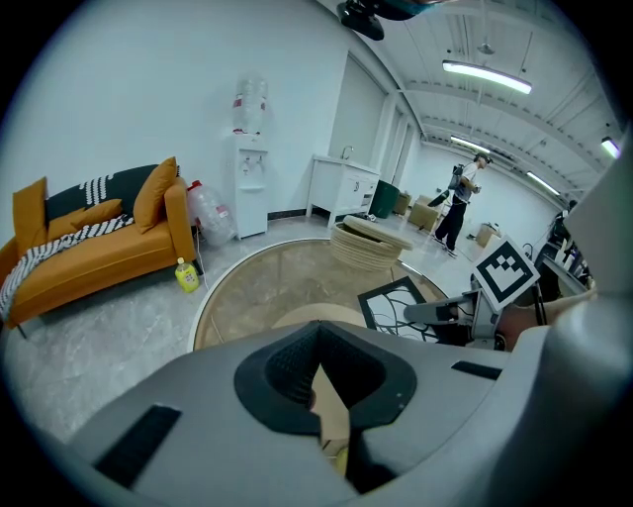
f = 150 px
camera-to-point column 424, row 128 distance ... 3.2 m
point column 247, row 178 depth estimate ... 1.0 m
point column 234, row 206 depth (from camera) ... 1.1 m
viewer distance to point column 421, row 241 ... 2.2 m
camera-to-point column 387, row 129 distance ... 2.4 m
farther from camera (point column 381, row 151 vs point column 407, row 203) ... point column 407, row 203
